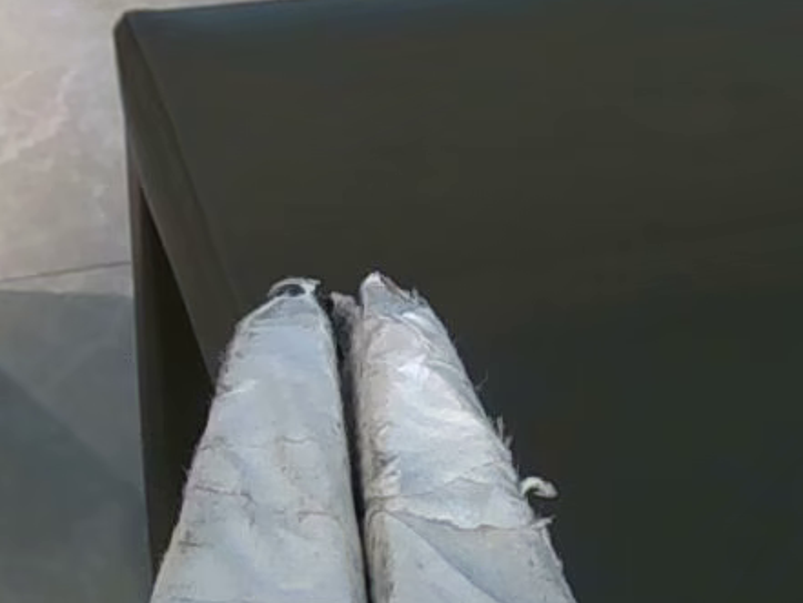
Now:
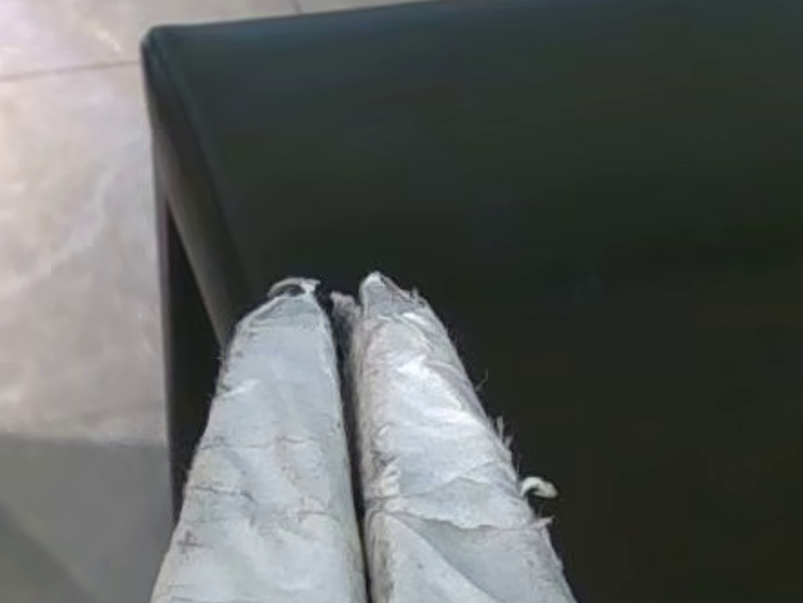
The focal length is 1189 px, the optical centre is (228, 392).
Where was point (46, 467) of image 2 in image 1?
[12, 314]
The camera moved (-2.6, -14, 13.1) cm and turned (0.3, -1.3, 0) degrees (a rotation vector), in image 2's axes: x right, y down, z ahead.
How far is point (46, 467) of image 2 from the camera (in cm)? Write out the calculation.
Same point in image 1: (12, 314)
Lens distortion: small
Corrected for the turn = (12, 314) rotated by (-0.3, 1.3, 0) degrees = (40, 321)
Shift in y = 321 - 467 = -146 px
Pixels from centre = 321 - 392 = -71 px
Depth = (focal length * move down - pixels from centre * move ahead) / shift = (1189 * (-14) - (-71) * 13.1) / (-146) = (-16646 - (-930.1)) / (-146) = -15715.9 / (-146) = 107.6 cm
